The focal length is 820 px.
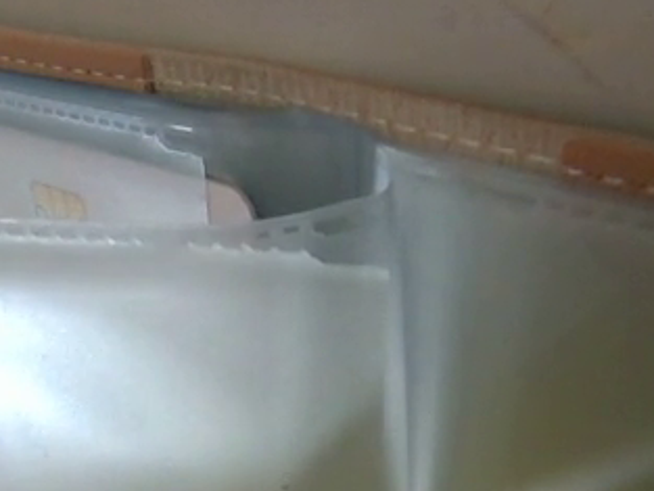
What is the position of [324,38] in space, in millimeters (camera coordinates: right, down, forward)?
(0, -17, 70)

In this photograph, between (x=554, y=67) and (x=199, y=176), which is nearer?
(x=554, y=67)

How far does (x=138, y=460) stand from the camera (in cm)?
9.9

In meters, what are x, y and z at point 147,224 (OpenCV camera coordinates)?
(-0.019, -0.002, 0.087)

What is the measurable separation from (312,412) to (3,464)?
5.9 centimetres

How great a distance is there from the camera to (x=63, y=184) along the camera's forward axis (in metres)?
0.095

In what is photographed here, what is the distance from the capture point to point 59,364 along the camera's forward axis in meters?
0.100

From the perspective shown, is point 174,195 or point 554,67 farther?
point 174,195

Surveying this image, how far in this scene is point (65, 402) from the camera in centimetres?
10.2

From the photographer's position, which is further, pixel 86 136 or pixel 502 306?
pixel 86 136

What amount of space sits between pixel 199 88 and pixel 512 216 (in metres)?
0.033

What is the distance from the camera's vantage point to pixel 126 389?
3.75 inches

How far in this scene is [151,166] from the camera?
8.5cm

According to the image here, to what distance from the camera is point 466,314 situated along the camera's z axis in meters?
0.069

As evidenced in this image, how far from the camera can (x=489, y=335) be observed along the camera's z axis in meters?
0.069

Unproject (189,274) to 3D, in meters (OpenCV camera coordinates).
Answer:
(-0.014, 0.003, 0.083)

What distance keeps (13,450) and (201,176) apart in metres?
0.058

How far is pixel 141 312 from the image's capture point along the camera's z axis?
8.9 cm

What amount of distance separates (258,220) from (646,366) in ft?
0.119

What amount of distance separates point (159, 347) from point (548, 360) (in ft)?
0.140

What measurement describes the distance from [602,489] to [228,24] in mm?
53
